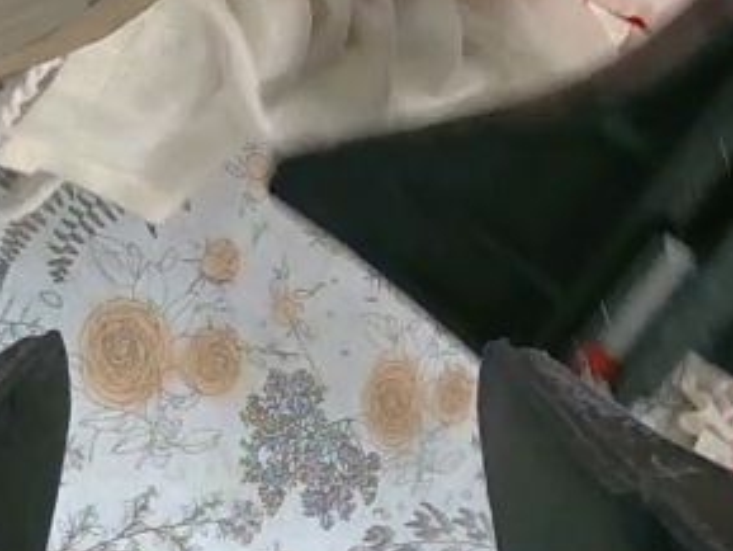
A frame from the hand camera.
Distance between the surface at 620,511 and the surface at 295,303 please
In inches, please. 14.6
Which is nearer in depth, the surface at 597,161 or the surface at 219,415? surface at 597,161
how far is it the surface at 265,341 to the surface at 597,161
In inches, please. 9.0
